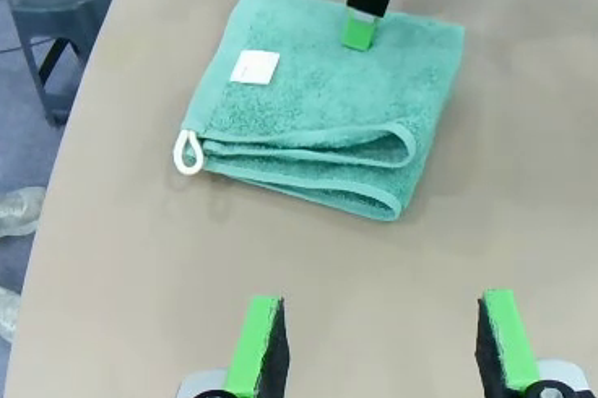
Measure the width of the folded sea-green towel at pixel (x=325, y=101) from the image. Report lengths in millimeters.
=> ~178 mm.
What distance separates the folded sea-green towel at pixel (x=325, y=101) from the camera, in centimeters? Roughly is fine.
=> ~43 cm.
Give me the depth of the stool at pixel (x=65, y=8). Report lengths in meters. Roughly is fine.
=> ~1.17 m.
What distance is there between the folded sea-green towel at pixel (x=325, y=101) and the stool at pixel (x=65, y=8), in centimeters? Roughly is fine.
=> ~105 cm.
